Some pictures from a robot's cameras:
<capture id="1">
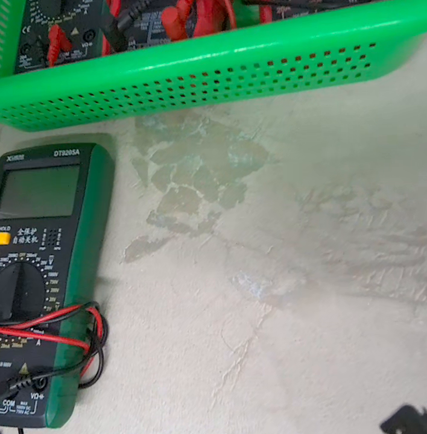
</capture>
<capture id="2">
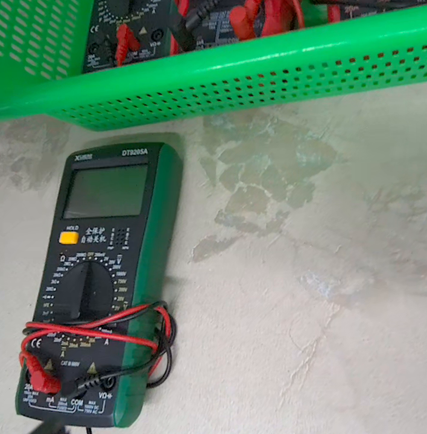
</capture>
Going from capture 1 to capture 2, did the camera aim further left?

yes

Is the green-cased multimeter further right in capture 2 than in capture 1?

yes

